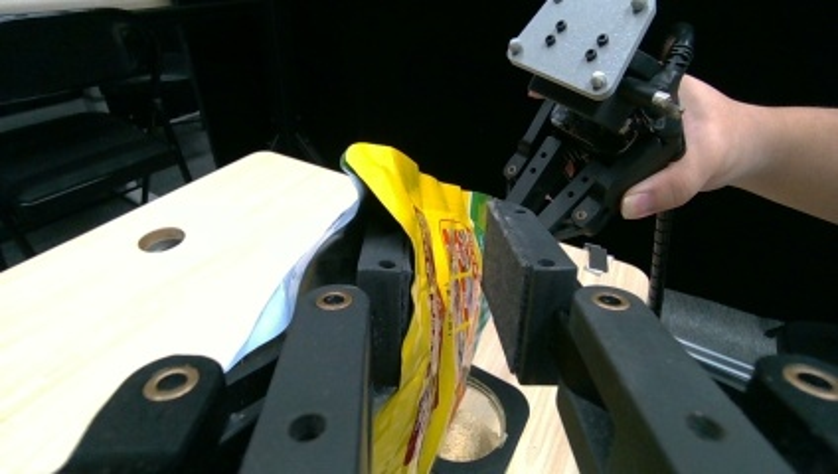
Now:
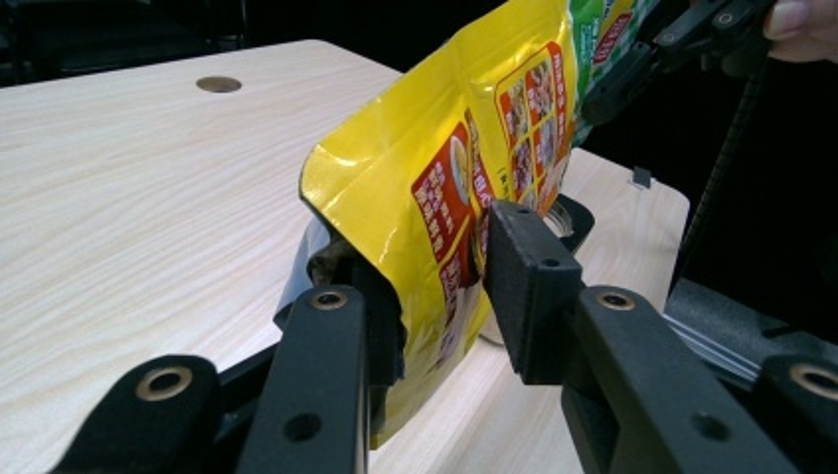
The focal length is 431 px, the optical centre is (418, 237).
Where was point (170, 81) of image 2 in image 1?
[112, 248]
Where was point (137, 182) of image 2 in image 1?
[75, 401]
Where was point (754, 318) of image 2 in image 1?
[753, 320]
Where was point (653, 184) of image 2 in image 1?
[610, 265]
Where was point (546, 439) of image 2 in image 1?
out of view
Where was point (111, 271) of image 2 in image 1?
out of view
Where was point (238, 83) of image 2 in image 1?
[182, 233]
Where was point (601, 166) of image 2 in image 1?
hidden
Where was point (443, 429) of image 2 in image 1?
out of view
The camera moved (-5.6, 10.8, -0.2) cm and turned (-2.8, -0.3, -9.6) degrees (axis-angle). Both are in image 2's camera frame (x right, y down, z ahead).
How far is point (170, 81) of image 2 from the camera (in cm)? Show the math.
Same point in image 1: (112, 248)
Lens distortion: small
Corrected for the turn = (112, 248) rotated by (2.8, 0.3, 9.6) degrees = (119, 176)
Parallax in y = 176 − 81 = 95 px
Pixels from centre = 176 − 237 = -61 px
Depth = (focal length × move down − pixels from centre × move ahead) / parallax = (431 × 10.8 − (-61) × (-0.2)) / 95 = (4654.8 − 12.2) / 95 = 4642.6 / 95 = 48.9 cm
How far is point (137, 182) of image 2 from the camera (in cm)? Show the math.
Same point in image 1: (75, 401)
Lens distortion: small
Corrected for the turn = (75, 401) rotated by (2.8, 0.3, 9.6) degrees = (63, 319)
Parallax in y = 319 − 182 = 137 px
Pixels from centre = 319 − 237 = 82 px
Depth = (focal length × move down − pixels from centre × move ahead) / parallax = (431 × 10.8 − 82 × (-0.2)) / 137 = (4654.8 − (-16.4)) / 137 = 4671.2 / 137 = 34.1 cm
